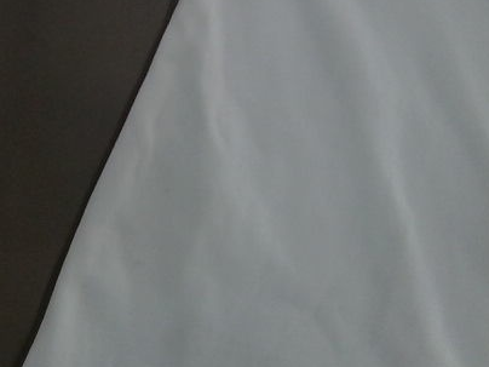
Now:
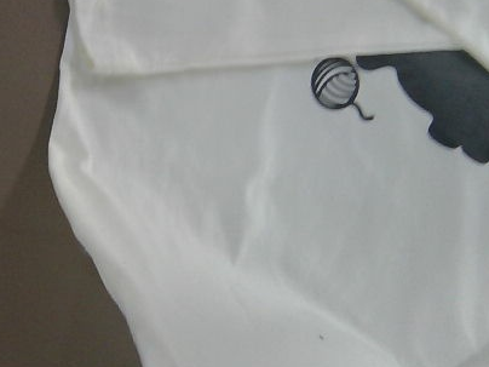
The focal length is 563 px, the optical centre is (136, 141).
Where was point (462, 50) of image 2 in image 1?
out of view
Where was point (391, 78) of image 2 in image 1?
out of view
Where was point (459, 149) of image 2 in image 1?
out of view
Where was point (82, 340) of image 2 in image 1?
out of view
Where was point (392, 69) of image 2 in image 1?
out of view
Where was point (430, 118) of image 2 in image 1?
out of view
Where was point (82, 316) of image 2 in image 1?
out of view
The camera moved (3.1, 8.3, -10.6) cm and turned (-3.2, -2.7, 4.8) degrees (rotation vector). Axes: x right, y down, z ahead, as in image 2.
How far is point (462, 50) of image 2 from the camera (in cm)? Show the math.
In image 1: out of view, so can't triangulate
Depth ≈ 34.7 cm
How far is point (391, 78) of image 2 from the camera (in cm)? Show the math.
In image 1: out of view, so can't triangulate
Depth ≈ 34.0 cm
